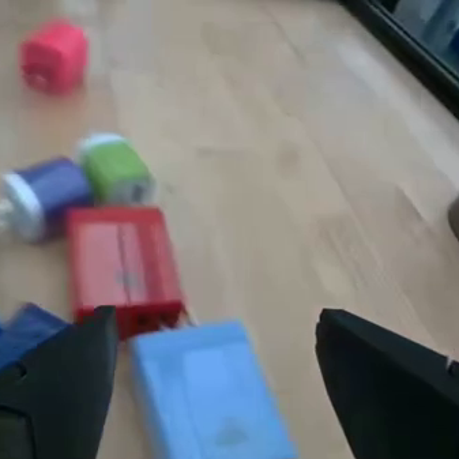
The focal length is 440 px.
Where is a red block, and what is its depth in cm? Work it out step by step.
Position in the image: (123, 264)
Opposite edges: (72, 276), (174, 269)
Apparent span = sqrt((174 - 72)^2 + (276 - 269)^2) = 102 px
Physical span ≈ 4.3 cm
Depth = focal length * physical span / apparent span = 440 * 4.3 / 102 = 18.5 cm
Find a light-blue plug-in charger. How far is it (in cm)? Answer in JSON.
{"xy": [214, 420], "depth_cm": 15.0}
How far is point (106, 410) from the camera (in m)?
0.095
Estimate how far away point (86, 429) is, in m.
0.082
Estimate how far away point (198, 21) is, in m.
0.427
